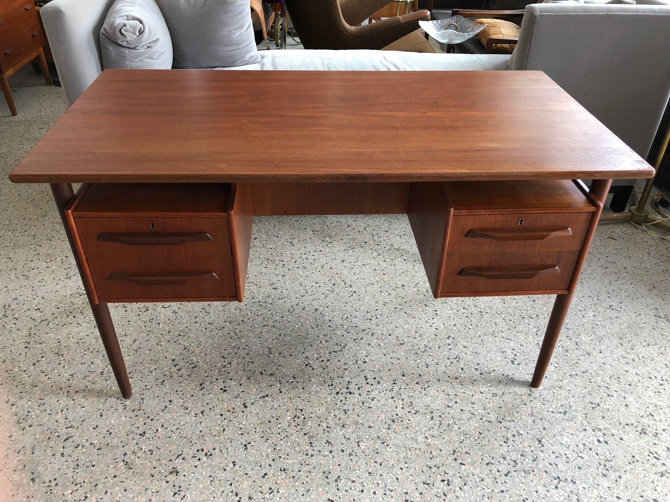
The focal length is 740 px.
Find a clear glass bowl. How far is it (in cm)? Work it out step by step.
Location: (451, 29)
Opposite edges: (419, 25), (486, 27)
Size in pixels = sqrt((486 - 419)^2 + (27 - 25)^2) = 67 px
Real size ≈ 31.0 cm
Depth = focal length * real size / size in pixels = 740 * 31.0 / 67 = 342.4 cm
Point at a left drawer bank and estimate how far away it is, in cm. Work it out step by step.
Location: (162, 241)
Opposite edges: (72, 234), (249, 243)
Size in pixels = sqrt((249 - 72)^2 + (243 - 234)^2) = 177 px
Real size ≈ 42.8 cm
Depth = focal length * real size / size in pixels = 740 * 42.8 / 177 = 178.9 cm
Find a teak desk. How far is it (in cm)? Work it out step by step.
Location: (323, 164)
Opposite edges: (14, 178), (652, 173)
Size in pixels = sqrt((652 - 14)^2 + (178 - 173)^2) = 638 px
Real size ≈ 156.5 cm
Depth = focal length * real size / size in pixels = 740 * 156.5 / 638 = 181.5 cm
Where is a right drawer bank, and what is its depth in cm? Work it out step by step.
Location: (501, 235)
Opposite edges: (414, 233), (588, 235)
Size in pixels = sqrt((588 - 414)^2 + (235 - 233)^2) = 174 px
Real size ≈ 43.1 cm
Depth = focal length * real size / size in pixels = 740 * 43.1 / 174 = 183.3 cm
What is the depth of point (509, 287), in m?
1.876
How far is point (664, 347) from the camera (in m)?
2.237
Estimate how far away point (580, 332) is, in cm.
228.1
